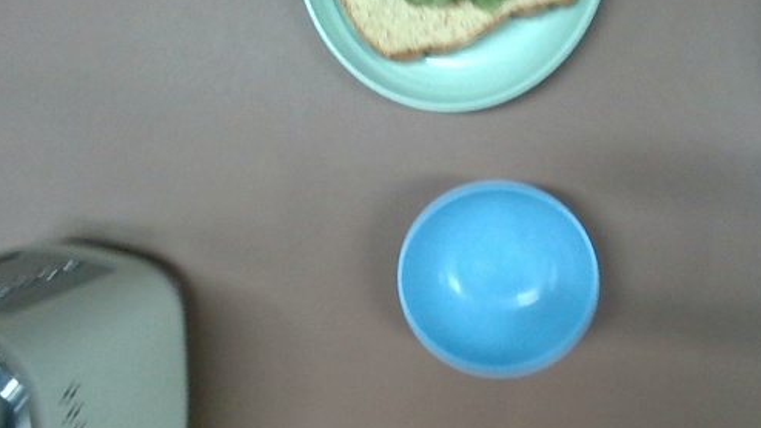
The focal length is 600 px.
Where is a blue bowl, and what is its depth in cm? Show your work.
Location: (498, 268)
Edges: (398, 278), (598, 278)
Span in pixels = 598 - 398 = 200 px
Real span ≈ 14.0 cm
Distance = focal length * real span / span in pixels = 600 * 14.0 / 200 = 42.0 cm
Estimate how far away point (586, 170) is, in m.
0.43
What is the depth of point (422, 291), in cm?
43.6
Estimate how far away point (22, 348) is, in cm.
33.1
